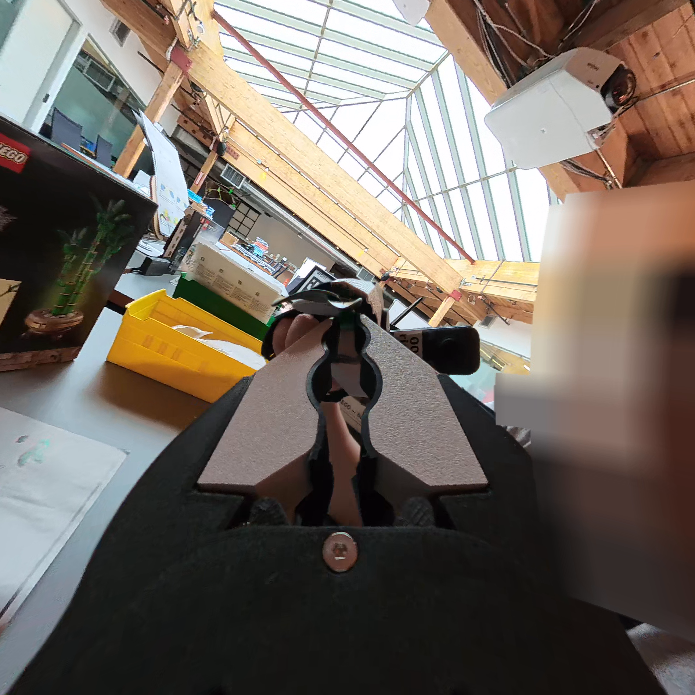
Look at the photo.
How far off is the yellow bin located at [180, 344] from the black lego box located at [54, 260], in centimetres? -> 19.7
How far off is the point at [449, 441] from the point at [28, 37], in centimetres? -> 733.3
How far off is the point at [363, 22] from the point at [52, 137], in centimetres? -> 455.7
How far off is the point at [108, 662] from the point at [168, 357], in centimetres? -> 54.2
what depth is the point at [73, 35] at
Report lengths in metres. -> 4.564
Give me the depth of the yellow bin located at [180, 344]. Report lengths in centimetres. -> 50.3
